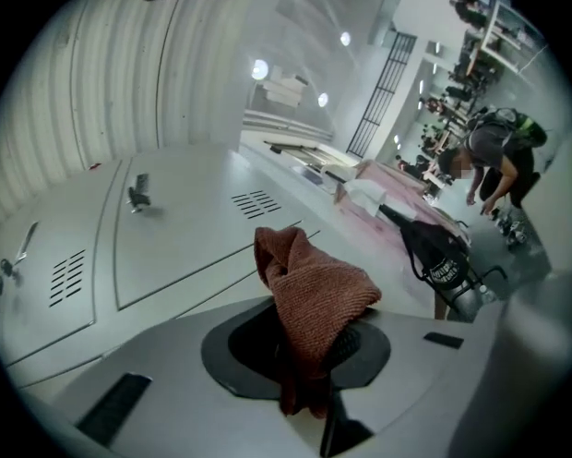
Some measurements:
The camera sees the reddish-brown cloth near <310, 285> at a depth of 7.3 cm.
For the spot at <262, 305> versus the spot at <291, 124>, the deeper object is the spot at <291, 124>.
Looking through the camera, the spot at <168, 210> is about 16.3 cm away.
